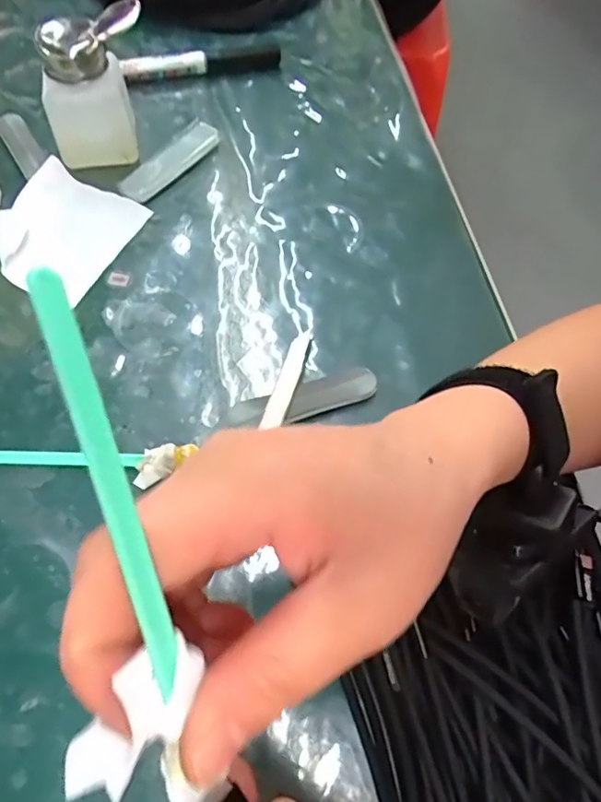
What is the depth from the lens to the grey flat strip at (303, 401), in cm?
29.3
